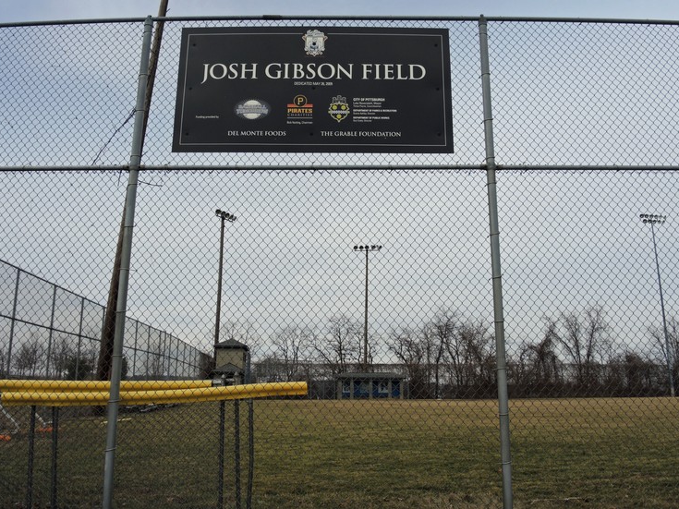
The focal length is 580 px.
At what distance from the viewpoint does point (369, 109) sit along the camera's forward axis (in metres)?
4.76

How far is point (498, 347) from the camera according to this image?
14.0 ft

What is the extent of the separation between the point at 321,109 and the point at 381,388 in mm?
3415

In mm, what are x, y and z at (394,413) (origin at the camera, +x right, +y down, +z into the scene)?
(1488, 4327, 15725)

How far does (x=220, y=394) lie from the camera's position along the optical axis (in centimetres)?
434

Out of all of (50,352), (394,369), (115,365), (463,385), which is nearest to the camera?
(115,365)

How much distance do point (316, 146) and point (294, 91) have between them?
1.75ft

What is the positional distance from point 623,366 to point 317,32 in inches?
153

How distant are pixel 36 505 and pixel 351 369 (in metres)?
3.14

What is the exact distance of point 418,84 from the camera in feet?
15.9

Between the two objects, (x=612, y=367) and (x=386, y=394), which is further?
(x=386, y=394)

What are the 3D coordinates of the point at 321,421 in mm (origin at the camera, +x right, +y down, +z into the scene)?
(-432, 3937, 13628)

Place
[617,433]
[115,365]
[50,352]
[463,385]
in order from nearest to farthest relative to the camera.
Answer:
[115,365], [463,385], [617,433], [50,352]

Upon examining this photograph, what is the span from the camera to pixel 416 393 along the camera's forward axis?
18.5 ft

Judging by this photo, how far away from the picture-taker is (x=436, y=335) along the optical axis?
496 cm

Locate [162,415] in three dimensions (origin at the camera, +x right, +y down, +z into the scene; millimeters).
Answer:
(-3019, 2738, 9910)

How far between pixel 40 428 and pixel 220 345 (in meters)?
4.51

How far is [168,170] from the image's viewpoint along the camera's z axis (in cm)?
465

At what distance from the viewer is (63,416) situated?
32.8 feet

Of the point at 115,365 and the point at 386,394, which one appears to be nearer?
the point at 115,365

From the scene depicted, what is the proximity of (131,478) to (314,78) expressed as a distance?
15.1ft

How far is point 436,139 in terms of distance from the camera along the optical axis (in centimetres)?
470
